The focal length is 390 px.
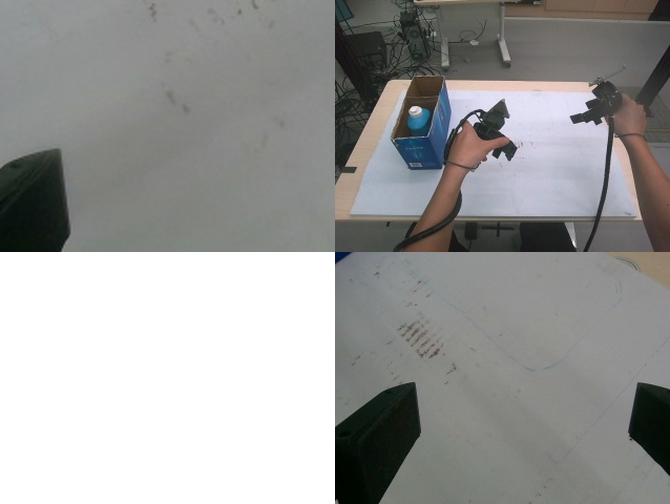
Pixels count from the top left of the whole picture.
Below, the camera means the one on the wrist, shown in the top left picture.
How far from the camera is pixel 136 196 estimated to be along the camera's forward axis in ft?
0.68

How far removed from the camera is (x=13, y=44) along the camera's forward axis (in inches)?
8.01

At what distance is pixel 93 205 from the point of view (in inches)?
8.16

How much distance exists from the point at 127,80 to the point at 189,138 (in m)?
0.04

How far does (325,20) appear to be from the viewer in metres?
0.21

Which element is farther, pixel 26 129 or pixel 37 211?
pixel 26 129

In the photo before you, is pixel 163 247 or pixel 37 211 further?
pixel 163 247

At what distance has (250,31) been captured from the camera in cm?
21.0

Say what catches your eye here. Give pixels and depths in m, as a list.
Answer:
- white paper sheet (243, 88): 0.210 m

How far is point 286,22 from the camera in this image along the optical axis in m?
0.21

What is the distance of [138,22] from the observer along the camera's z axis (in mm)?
206

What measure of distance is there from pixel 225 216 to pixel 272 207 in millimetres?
27

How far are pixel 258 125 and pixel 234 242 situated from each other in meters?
0.07

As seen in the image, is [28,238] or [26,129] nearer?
[28,238]

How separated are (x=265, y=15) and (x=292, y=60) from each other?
2.8 centimetres

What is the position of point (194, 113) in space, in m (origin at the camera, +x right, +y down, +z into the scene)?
(0.015, -0.007, 0.209)

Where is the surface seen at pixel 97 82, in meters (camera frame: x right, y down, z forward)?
(-0.036, -0.022, 0.206)

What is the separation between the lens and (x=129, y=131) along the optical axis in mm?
208
